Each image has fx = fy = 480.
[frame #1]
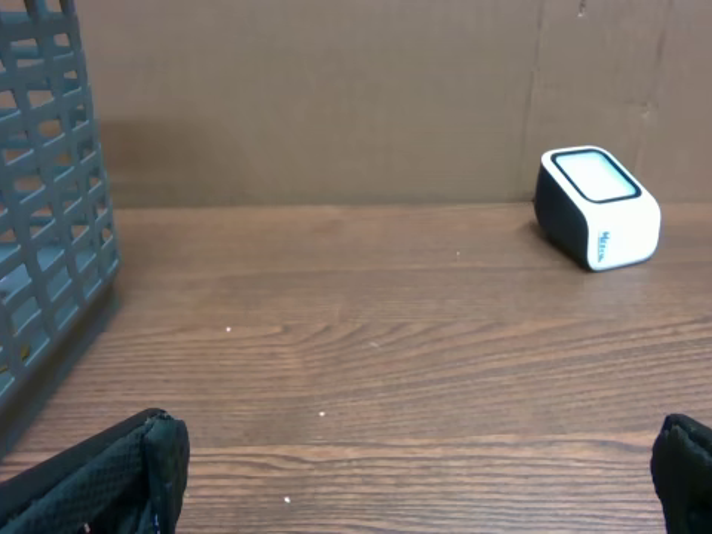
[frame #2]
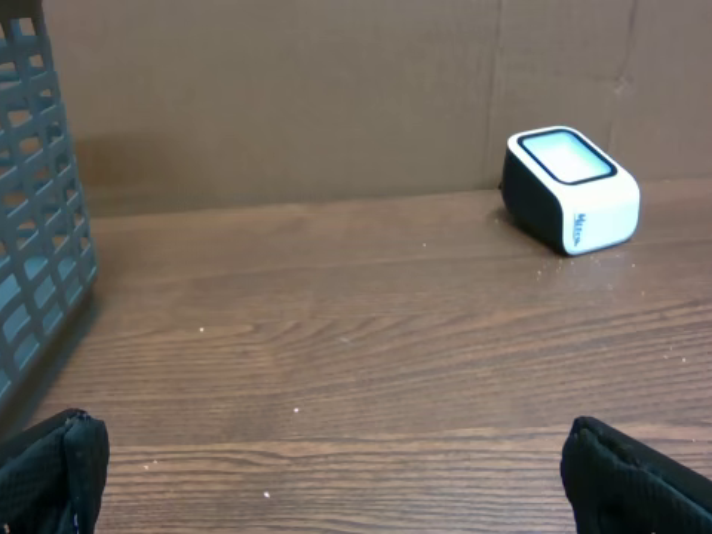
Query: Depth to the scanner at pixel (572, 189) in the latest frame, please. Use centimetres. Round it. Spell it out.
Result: Forty-four centimetres.
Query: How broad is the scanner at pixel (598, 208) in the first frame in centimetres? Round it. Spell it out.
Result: Fifteen centimetres.
